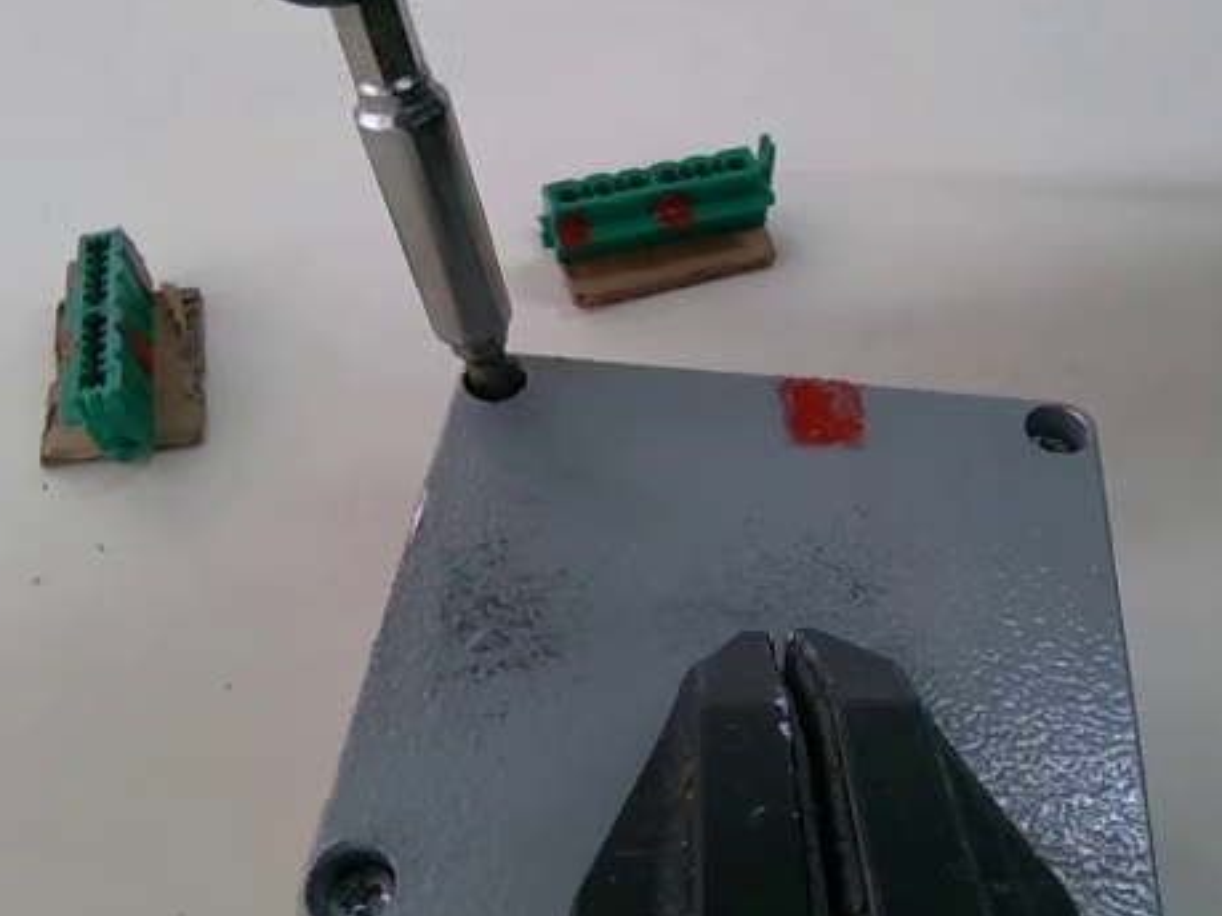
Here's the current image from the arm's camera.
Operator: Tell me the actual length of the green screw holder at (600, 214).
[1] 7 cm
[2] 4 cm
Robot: 2
